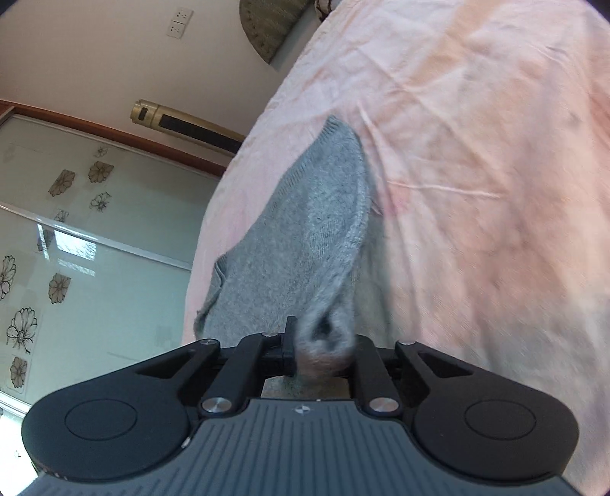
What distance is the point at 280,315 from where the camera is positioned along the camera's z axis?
207 millimetres

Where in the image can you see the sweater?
[305, 236]

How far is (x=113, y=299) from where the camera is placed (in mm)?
889

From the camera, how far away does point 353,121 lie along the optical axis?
0.790 ft

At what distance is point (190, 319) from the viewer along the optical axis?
66.7 cm

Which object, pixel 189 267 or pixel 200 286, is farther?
pixel 189 267

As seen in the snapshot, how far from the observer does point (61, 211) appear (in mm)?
941

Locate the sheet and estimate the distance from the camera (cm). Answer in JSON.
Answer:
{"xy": [476, 152], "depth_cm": 11.8}

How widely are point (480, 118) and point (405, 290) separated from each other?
0.104 metres

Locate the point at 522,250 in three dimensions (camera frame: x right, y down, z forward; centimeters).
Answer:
(8.6, -0.2, 8.6)

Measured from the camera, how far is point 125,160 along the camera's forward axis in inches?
52.10

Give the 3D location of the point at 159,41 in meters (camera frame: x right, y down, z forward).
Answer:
(-0.704, -1.062, 0.975)

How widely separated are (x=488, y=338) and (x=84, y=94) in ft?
6.287

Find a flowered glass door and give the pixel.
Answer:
(76, 228)

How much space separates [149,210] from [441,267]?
139.7 centimetres

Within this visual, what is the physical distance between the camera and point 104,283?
89.6 cm

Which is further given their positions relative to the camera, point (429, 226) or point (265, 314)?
point (265, 314)

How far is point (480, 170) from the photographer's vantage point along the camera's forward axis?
0.115 metres

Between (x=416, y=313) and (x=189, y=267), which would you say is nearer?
(x=416, y=313)

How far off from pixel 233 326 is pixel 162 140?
62.01 inches
